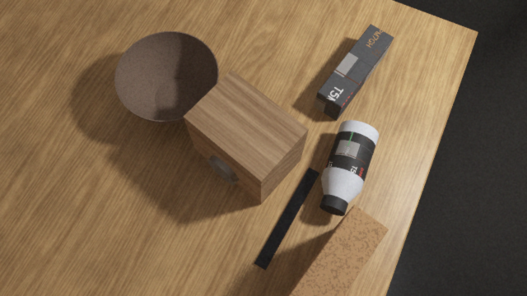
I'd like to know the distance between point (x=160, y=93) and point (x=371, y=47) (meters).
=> 0.279
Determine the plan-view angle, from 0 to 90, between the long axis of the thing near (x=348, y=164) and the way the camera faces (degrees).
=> 20
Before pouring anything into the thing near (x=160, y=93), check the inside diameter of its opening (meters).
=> 0.120
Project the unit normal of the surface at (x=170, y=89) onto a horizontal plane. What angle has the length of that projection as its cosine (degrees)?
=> 90
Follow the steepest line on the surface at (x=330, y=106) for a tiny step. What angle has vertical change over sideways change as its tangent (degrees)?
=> 90
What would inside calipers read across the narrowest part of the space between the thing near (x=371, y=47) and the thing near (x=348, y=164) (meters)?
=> 0.015
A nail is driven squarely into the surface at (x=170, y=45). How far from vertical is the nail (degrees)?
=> 65
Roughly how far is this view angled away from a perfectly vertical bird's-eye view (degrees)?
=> 21
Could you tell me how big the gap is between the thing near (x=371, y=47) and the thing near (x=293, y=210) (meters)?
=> 0.074
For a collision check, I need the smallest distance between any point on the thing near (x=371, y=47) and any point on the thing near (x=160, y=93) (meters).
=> 0.120
